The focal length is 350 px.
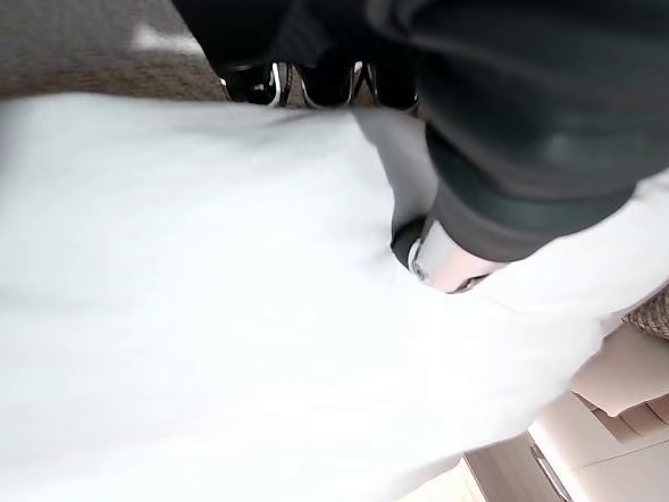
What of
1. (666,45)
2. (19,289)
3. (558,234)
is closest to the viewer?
(666,45)

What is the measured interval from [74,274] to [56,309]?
0.014 m

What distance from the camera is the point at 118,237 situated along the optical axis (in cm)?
13.0

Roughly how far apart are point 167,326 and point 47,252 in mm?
47

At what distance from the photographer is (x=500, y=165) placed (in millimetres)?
72

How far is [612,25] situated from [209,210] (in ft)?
0.383

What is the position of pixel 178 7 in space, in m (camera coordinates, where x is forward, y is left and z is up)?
(0.132, 0.055, 0.086)

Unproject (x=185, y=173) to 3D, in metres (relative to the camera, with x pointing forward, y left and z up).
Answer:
(0.129, 0.052, 0.027)

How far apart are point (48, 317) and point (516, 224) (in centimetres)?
15.3

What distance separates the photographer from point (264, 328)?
13.3 centimetres

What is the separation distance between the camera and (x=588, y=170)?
6.6 cm

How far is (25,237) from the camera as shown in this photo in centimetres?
12.6

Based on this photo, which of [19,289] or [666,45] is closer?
[666,45]

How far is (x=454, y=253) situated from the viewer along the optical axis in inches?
4.05

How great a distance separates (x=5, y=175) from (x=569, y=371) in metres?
0.254

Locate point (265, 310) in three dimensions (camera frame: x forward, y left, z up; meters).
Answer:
(0.132, 0.026, -0.022)

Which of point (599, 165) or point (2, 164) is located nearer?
point (599, 165)

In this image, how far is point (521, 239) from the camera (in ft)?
0.284

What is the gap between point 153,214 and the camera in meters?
0.130

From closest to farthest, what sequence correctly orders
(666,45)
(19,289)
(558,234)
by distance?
(666,45) < (558,234) < (19,289)

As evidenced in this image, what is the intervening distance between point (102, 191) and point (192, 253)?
0.120 ft

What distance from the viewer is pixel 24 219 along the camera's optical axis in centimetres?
12.6

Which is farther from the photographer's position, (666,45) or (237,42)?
(237,42)
